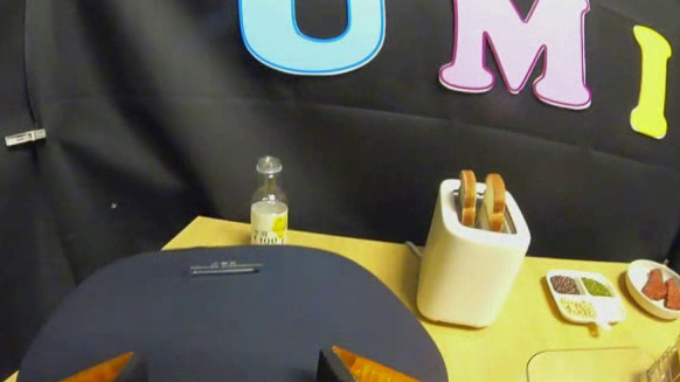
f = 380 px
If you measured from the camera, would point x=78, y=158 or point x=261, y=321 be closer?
point x=261, y=321
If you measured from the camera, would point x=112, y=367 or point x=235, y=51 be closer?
point x=112, y=367
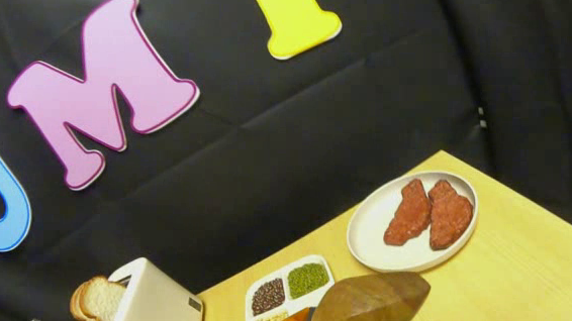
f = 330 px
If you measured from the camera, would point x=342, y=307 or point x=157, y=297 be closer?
point x=342, y=307
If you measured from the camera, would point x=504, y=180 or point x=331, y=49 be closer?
point x=331, y=49
